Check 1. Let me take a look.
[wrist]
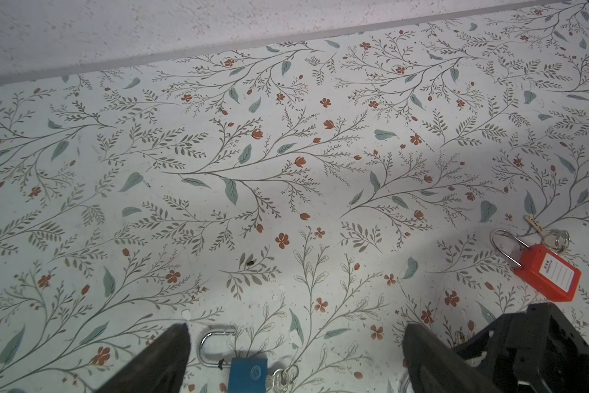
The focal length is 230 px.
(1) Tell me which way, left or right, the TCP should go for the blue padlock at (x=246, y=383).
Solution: left
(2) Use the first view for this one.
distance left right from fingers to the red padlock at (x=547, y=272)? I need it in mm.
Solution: Roughly 275 mm right.
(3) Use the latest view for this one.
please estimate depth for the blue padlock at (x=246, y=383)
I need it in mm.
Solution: Looks like 212 mm.
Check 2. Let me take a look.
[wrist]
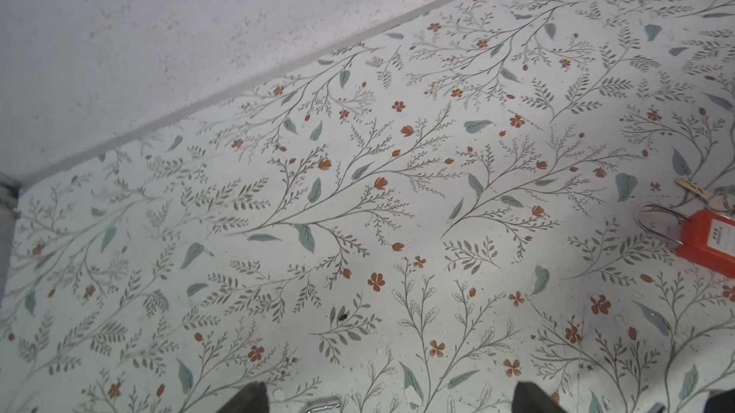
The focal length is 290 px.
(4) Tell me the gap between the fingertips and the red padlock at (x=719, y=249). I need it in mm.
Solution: Estimated at 309 mm.
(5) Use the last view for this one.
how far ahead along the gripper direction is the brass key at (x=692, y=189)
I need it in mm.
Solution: 200 mm ahead.
